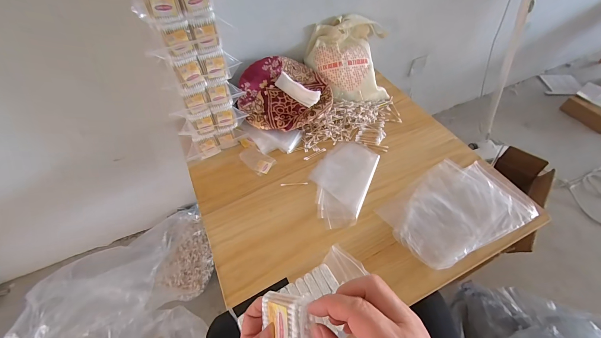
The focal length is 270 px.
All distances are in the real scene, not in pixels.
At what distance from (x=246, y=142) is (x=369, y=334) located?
69.9 cm

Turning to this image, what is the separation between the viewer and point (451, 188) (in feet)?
2.263

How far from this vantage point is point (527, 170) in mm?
924

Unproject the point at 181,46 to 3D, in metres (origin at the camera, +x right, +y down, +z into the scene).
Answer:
(-0.243, -0.250, 0.544)

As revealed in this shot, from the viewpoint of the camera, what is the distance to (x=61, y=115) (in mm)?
962

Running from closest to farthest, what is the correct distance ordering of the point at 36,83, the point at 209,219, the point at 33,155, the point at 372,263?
1. the point at 372,263
2. the point at 209,219
3. the point at 36,83
4. the point at 33,155

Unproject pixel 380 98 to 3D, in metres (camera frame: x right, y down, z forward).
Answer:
(0.269, -0.238, 0.901)

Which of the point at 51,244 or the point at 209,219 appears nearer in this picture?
the point at 209,219

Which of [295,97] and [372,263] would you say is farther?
[295,97]

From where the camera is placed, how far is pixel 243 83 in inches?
31.22

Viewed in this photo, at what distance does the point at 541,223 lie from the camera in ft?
2.127

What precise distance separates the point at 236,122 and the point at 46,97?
722 millimetres

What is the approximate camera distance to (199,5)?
19.84 inches

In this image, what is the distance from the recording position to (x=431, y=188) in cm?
68.9

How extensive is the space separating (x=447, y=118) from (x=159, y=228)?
1.643 m

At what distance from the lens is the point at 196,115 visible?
2.205 feet

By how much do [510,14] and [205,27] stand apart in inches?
47.16

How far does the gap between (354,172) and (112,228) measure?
106.6cm

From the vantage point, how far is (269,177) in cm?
74.0

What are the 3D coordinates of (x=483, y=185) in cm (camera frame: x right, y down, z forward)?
(47.7, 4.4, 69.2)

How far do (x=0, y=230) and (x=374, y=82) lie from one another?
1497 millimetres

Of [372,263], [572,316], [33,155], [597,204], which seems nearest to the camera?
[372,263]
